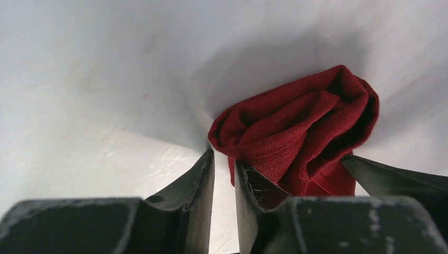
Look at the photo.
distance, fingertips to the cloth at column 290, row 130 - 4.9 cm
